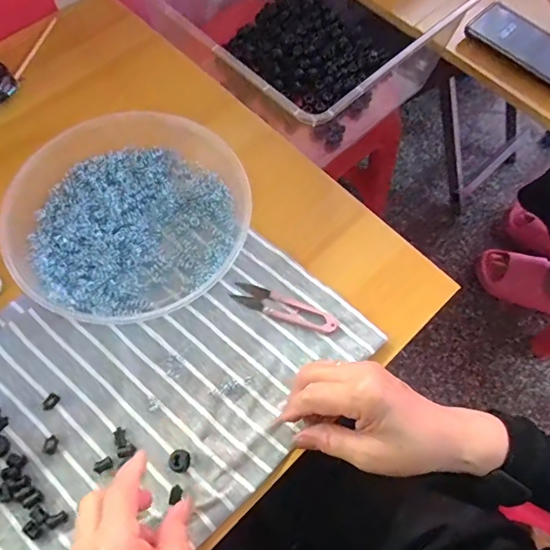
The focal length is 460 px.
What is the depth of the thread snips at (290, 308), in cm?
43.2
